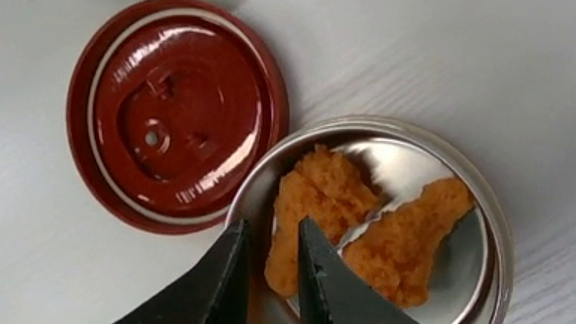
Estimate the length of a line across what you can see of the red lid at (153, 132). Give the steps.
True size ≈ 11.8 cm
Opposite edges: (102, 203), (237, 19)
Size in the image = √((237 - 102)² + (203 - 19)²) = 228 px
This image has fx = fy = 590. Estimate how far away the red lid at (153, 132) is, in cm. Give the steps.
Depth = focal length · true size / size in the image = 590 · 11.8 / 228 = 30.5 cm
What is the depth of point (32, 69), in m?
0.33
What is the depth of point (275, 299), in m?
0.26
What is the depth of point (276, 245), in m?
0.25
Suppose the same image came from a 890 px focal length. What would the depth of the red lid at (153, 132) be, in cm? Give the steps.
Depth = focal length · true size / size in the image = 890 · 11.8 / 228 = 46.1 cm
